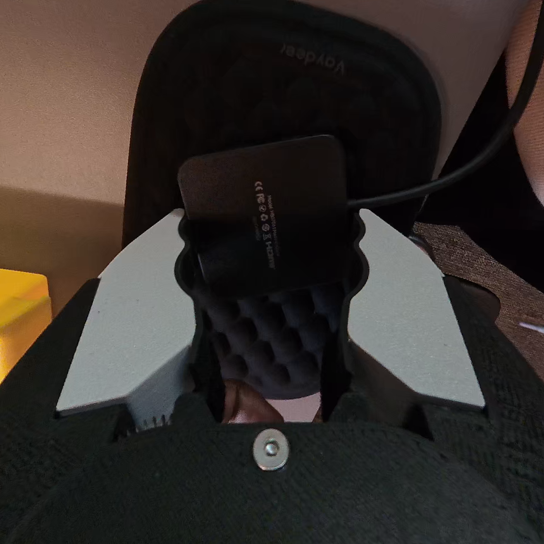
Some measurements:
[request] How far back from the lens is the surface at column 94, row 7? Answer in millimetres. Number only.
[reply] 108
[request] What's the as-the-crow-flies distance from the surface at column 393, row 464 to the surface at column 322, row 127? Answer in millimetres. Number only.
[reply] 104
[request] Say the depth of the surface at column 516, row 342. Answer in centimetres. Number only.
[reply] 112.1
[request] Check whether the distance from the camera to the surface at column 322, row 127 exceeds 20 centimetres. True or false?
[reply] False.
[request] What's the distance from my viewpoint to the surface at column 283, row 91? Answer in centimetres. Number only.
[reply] 10.6
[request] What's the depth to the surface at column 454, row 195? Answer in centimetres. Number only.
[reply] 23.5
